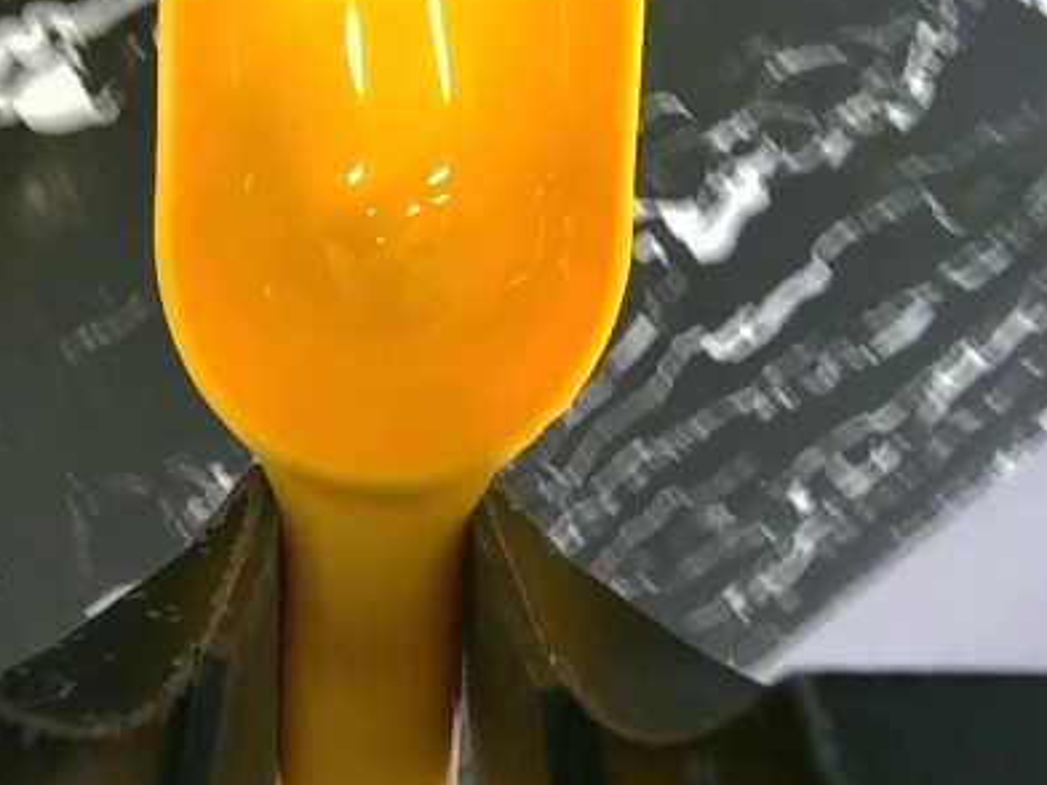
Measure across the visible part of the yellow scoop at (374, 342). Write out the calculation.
Physical size ≈ 4.8 cm
Opposite edges: (175, 338), (599, 347)
Apparent size = √((599 - 175)² + (347 - 338)²) = 424 px
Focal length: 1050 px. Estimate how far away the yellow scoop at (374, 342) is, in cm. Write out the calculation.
Depth = focal length · physical size / apparent size = 1050 · 4.8 / 424 = 11.9 cm
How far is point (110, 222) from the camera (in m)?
0.223
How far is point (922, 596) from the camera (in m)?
0.518
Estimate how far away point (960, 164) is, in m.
0.361
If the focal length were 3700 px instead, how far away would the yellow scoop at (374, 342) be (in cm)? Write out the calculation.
Depth = focal length · physical size / apparent size = 3700 · 4.8 / 424 = 41.9 cm
